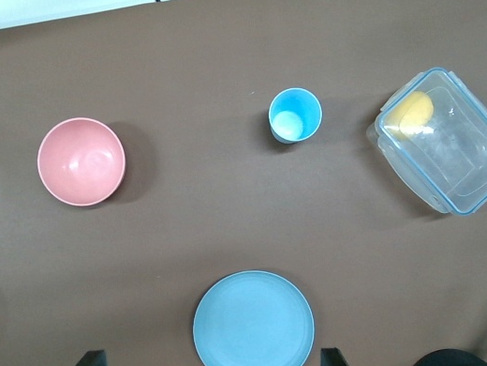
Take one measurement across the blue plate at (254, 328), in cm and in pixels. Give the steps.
True span ≈ 20.5 cm
Edges: (192, 330), (315, 330)
Span in pixels = 315 - 192 = 123 px
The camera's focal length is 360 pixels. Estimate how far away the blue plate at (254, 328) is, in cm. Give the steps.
Distance from the camera = focal length · true span / span in pixels = 360 · 20.5 / 123 = 60.0 cm
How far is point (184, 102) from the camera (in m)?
0.601
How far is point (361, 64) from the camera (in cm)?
59.5
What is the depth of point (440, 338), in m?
0.614
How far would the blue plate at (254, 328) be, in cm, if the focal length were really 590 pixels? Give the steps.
Distance from the camera = focal length · true span / span in pixels = 590 · 20.5 / 123 = 98.3 cm
